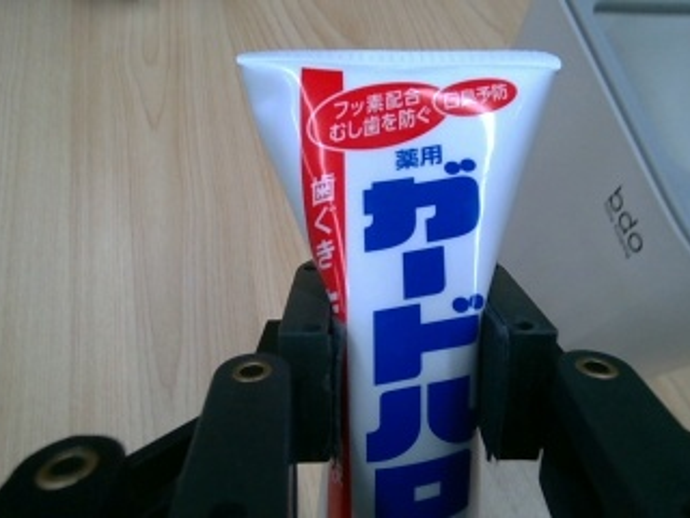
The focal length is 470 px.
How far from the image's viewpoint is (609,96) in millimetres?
137

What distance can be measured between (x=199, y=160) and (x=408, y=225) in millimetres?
202

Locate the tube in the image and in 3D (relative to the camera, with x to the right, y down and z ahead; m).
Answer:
[410,281], at (0.011, 0.004, 0.077)

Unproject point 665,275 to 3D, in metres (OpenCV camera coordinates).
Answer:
(0.088, 0.004, 0.125)

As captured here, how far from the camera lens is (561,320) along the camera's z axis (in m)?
0.178

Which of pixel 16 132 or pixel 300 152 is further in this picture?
pixel 16 132

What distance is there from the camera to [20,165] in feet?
0.791

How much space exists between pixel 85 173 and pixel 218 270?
8.9 centimetres

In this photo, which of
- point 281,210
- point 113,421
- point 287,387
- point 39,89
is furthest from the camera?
point 39,89

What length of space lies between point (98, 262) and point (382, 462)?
18.7 cm

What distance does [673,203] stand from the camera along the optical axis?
118 millimetres

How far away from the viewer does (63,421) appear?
0.189 meters

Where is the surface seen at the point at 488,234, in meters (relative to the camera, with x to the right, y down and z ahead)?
(0.024, -0.004, 0.077)

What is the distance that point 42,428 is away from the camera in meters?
0.187

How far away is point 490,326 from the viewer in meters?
0.078

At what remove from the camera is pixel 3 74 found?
267mm

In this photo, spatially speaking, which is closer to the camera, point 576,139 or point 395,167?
point 395,167

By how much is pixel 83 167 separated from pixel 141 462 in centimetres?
22.3
